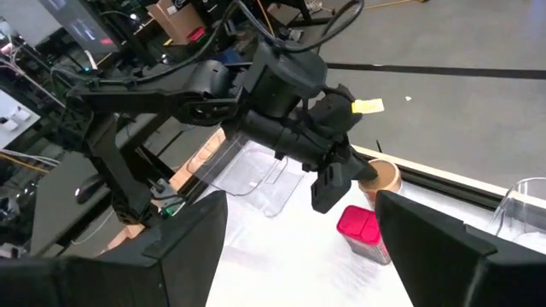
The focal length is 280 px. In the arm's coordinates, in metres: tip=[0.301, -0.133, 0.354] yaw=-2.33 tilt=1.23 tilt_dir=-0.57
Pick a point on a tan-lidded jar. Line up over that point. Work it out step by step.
Tan-lidded jar: at (387, 182)
Where the gripper would land: below the picture
Error right in the picture ≈ 0.031 m
Error up in the picture ≈ 0.193 m
Picture right, in the arm's axes = (cos(yaw), sin(yaw)) = (cos(-2.33), sin(-2.33)) = (-0.688, -0.725)
Picture up, in the arm's axes = (-sin(yaw), cos(yaw)) = (0.725, -0.688)
Move = error right * picture right + error up * picture up = 0.031 * (-0.688, -0.725) + 0.193 * (0.725, -0.688) = (0.119, -0.155) m
Goal = tip + move = (0.301, -0.133) + (0.119, -0.155) = (0.420, -0.288) m
Distance to move = sqrt(0.119^2 + (-0.155)^2) = 0.195 m
Lined up before moving (within 0.02 m)? 0.195 >= 0.02, so no
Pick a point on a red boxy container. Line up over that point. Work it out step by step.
Red boxy container: at (357, 224)
Where the gripper would land: below the picture
Error right in the picture ≈ -0.031 m
Error up in the picture ≈ 0.156 m
Picture right, in the arm's axes = (cos(yaw), sin(yaw)) = (cos(-2.33), sin(-2.33)) = (-0.688, -0.725)
Picture up, in the arm's axes = (-sin(yaw), cos(yaw)) = (0.725, -0.688)
Move = error right * picture right + error up * picture up = -0.031 * (-0.688, -0.725) + 0.156 * (0.725, -0.688) = (0.134, -0.085) m
Goal = tip + move = (0.301, -0.133) + (0.134, -0.085) = (0.435, -0.218) m
Distance to move = sqrt(0.134^2 + (-0.085)^2) = 0.159 m
Lined up before moving (within 0.02 m)? 0.159 >= 0.02, so no
